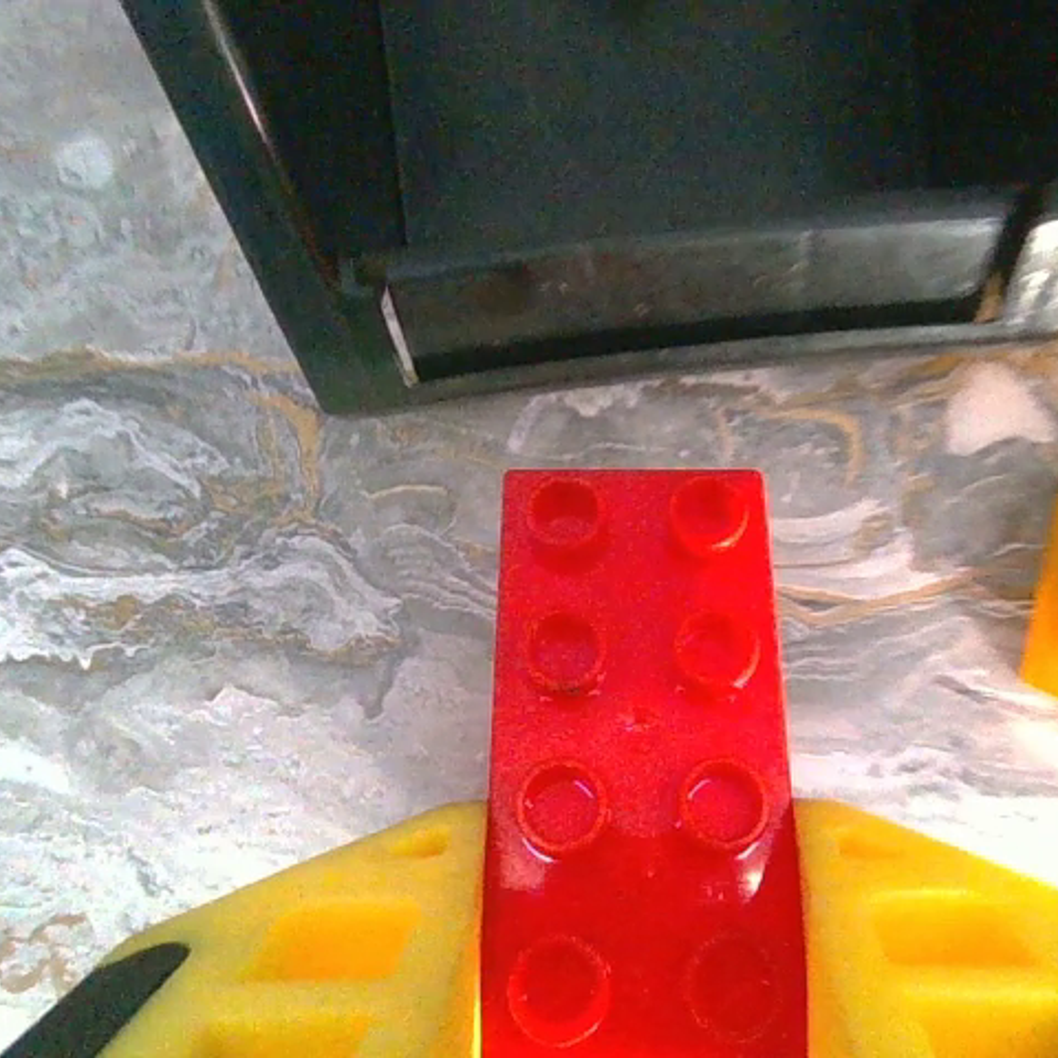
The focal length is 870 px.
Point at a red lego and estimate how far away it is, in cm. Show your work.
Pixel: (642, 882)
Edges: (492, 764), (785, 764)
Span in pixels = 785 − 492 = 293 px
Real span ≈ 2.8 cm
Depth = focal length × real span / span in pixels = 870 × 2.8 / 293 = 8.3 cm
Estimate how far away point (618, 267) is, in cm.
12.3
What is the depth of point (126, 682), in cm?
16.6
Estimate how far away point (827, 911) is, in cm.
6.8
